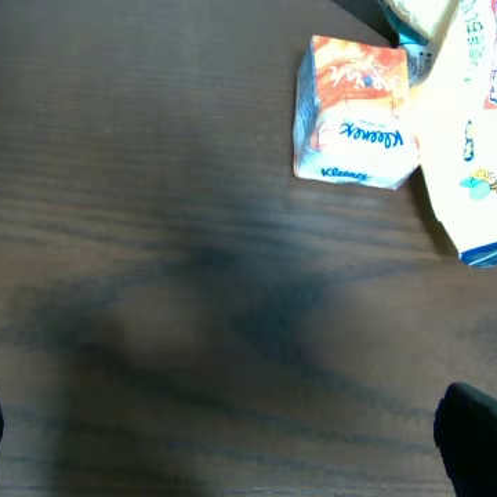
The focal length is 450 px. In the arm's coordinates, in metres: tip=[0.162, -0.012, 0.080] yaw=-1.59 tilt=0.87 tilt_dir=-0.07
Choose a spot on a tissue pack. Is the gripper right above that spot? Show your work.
Tissue pack: pixel (358, 113)
Spot straight below the gripper: (198, 426)
Error right in the picture ≈ 0.069 m
Error up in the picture ≈ 0.131 m
Picture right, in the arm's axes = (cos(yaw), sin(yaw)) = (cos(-1.59), sin(-1.59)) = (-0.019, -1.000)
Picture up, in the arm's axes = (-sin(yaw), cos(yaw)) = (1.000, -0.019)
Move = error right × picture right + error up × picture up = 0.069 × (-0.019, -1.000) + 0.131 × (1.000, -0.019) = (0.130, -0.071) m
New position = tip + move = (0.162, -0.012) + (0.130, -0.071) = (0.292, -0.083) m
Length of the move = √(0.130² + (-0.071)²) = 0.148 m
Lined up (within 0.02 m)? 0.148 ≥ 0.02, so no
